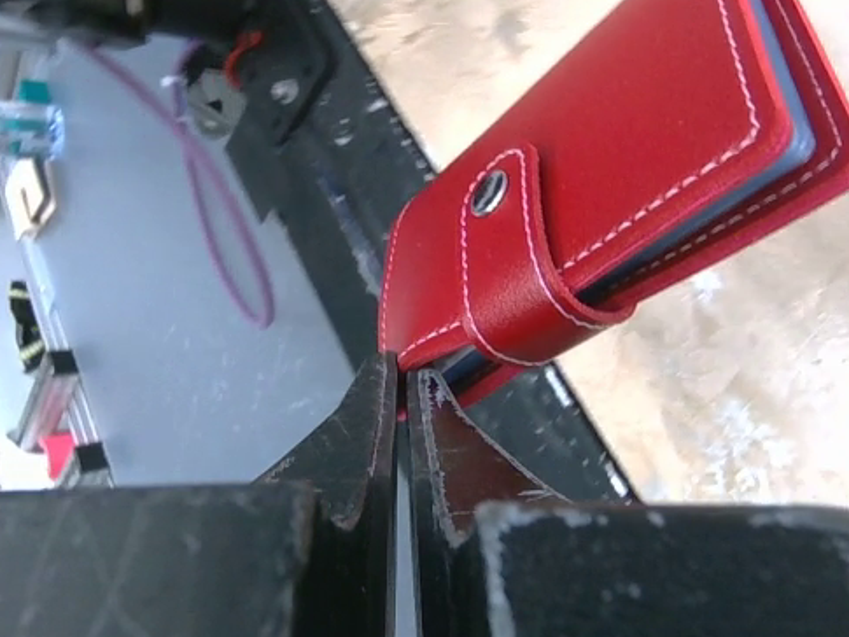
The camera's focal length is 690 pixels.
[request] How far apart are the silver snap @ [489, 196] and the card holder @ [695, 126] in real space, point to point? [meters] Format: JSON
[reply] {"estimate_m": 0.044}
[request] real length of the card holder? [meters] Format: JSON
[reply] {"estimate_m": 0.084}
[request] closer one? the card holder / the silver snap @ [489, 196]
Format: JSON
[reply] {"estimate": "card holder"}
